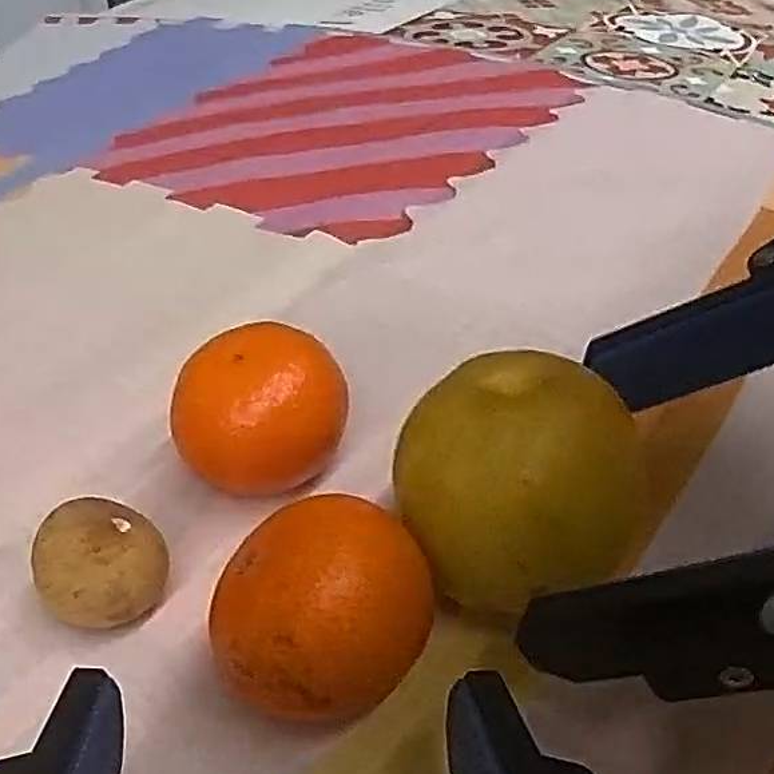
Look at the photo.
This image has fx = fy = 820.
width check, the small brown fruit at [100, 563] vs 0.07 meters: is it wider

No.

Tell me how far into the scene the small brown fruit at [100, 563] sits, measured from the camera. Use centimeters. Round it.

~16 centimeters.

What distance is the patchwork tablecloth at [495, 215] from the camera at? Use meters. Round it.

~0.26 meters.

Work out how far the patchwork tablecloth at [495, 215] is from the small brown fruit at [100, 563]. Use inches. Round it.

~7 inches.

